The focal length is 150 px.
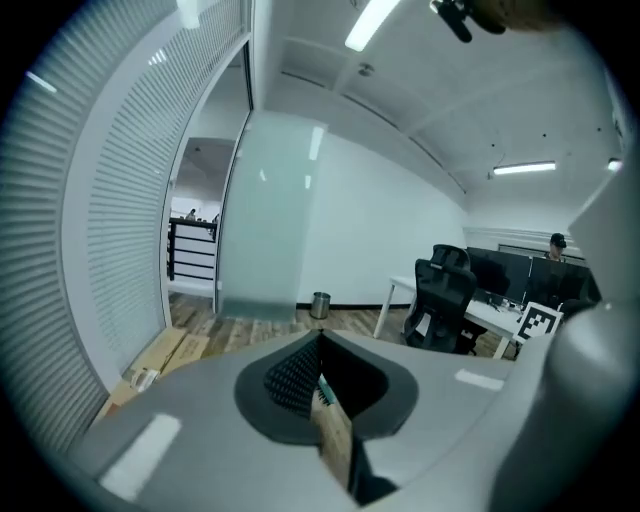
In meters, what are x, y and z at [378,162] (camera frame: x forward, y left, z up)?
(2.060, -0.908, 1.472)

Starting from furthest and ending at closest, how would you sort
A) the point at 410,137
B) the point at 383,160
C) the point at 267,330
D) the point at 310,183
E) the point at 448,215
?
the point at 448,215 → the point at 410,137 → the point at 383,160 → the point at 310,183 → the point at 267,330

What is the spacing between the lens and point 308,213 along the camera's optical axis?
65.78 inches

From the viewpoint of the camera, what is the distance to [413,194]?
233.6 cm

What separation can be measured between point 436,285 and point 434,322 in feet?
0.85

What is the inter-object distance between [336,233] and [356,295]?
1.00 m

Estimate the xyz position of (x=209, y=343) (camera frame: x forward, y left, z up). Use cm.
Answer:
(55.8, 53.0, -42.0)

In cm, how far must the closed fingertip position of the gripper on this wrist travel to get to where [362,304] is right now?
238.0

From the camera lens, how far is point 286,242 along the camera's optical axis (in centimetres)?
162.0

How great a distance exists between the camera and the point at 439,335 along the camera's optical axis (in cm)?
81.9

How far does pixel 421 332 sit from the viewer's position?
904 millimetres

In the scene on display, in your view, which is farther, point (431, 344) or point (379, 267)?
point (379, 267)

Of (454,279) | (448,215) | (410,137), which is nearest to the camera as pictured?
(454,279)

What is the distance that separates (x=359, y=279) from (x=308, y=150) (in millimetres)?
1864

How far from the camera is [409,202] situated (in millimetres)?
2317

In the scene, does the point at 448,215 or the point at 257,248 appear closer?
the point at 257,248

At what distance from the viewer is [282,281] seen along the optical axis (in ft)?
5.39

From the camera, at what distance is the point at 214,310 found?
1.44m

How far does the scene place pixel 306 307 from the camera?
202.1 centimetres

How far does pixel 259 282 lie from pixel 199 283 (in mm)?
1029

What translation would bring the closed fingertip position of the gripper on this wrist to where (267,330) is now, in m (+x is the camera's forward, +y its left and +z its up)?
(1.296, 0.557, -0.720)

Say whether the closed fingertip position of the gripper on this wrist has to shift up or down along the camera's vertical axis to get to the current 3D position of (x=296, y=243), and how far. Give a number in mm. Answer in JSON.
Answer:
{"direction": "up", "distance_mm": 190}

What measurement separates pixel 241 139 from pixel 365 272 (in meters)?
2.36

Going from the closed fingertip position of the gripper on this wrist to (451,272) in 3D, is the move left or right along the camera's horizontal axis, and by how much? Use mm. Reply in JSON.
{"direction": "right", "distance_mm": 803}

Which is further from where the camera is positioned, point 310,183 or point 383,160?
point 383,160

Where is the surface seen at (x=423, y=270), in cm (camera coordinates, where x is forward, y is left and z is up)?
(100.5, -77.7, -11.3)

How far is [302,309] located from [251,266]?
37.13 inches
